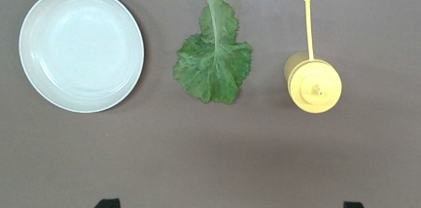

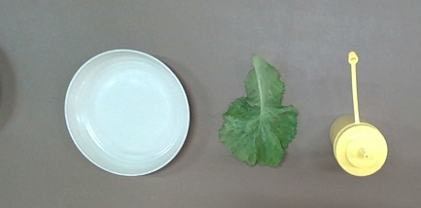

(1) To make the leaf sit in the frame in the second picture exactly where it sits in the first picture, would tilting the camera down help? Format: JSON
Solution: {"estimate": "yes"}
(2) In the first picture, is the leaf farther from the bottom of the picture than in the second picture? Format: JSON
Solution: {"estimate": "yes"}
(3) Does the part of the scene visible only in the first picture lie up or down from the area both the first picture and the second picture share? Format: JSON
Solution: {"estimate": "down"}
